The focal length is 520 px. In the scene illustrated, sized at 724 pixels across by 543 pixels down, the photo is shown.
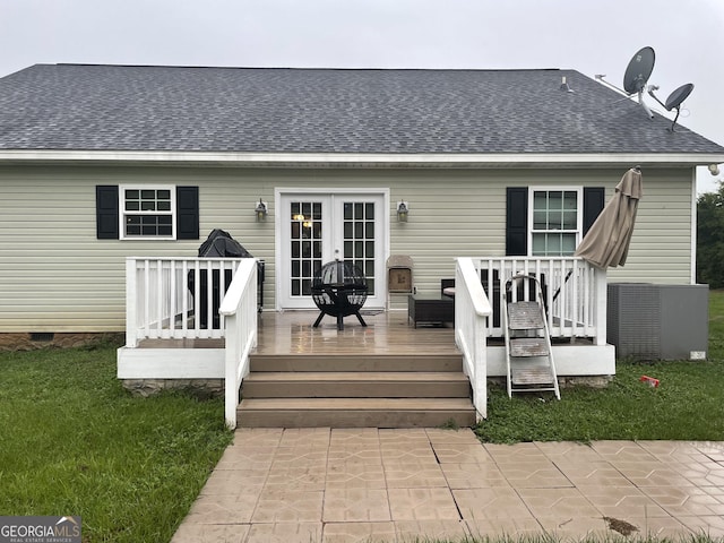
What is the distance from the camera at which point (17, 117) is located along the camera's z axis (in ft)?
27.9

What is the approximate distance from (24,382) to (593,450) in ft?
19.1

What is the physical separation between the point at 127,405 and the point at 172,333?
744 millimetres

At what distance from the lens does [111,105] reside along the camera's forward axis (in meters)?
9.30

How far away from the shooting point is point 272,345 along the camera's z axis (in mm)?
5297

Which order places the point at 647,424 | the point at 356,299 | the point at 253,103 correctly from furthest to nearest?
the point at 253,103 → the point at 356,299 → the point at 647,424

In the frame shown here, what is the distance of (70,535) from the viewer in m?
2.62

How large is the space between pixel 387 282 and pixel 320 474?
16.7 feet

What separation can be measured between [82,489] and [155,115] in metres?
7.30

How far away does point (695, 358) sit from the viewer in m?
6.53

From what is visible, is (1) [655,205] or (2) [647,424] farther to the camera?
(1) [655,205]

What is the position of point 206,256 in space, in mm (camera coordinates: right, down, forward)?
(-1762, -173, 5918)

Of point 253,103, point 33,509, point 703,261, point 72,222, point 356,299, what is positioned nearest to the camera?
point 33,509

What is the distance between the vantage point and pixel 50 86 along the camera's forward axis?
33.3ft

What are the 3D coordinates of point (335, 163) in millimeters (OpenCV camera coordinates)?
(-395, -1606, 7770)

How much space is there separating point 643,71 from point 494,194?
3.68 meters

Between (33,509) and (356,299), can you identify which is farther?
(356,299)

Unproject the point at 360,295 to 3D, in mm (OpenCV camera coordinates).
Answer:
(-21, 296, 6367)

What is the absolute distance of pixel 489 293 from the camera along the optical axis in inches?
199

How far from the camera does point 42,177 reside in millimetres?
7898

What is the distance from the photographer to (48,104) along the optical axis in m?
9.16

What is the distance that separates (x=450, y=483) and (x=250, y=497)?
47.6 inches

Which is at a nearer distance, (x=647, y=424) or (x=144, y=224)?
(x=647, y=424)
